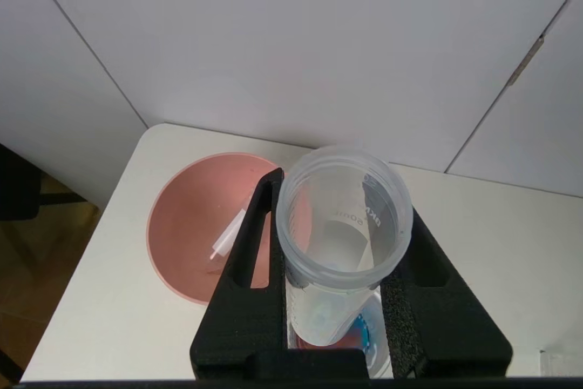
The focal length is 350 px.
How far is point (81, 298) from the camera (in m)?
0.385
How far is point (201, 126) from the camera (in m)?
0.456
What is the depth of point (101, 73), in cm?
39.4
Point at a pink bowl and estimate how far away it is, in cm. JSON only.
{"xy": [205, 195], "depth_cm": 38.2}
